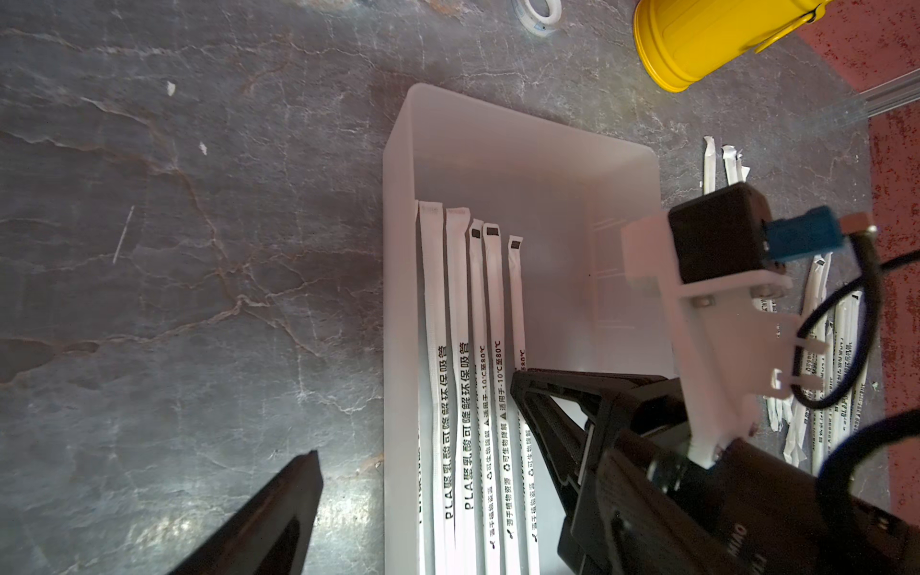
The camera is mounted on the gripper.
Q: From where this photo was taken, how far away is the yellow cup? Round it.
A: I'd estimate 28 centimetres.
Q: The yellow cup sits on which side of the fingers, left or right?
A: Right, I think.
Q: Tell me whether the storage box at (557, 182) is above or below the gripper axis in the wrist view, and how far. Round it.
A: Jog 4 centimetres up.
